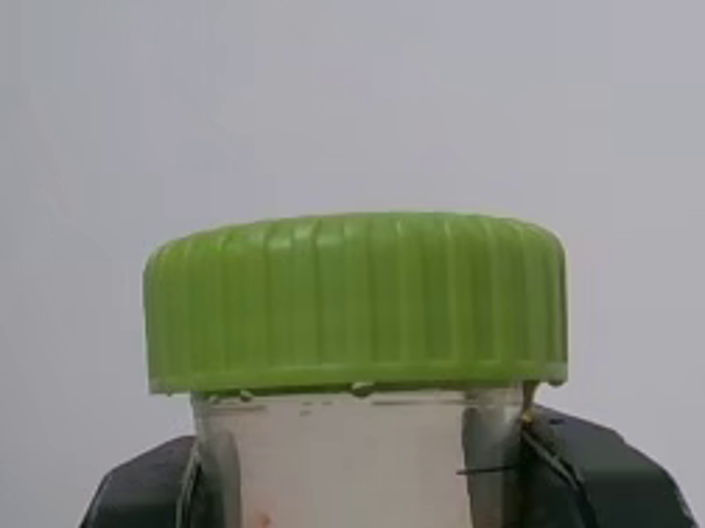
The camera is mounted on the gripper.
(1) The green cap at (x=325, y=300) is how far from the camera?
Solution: 7.7 cm
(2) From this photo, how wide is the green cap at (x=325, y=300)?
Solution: 1.2 cm
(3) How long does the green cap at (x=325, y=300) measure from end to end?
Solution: 3.2 cm
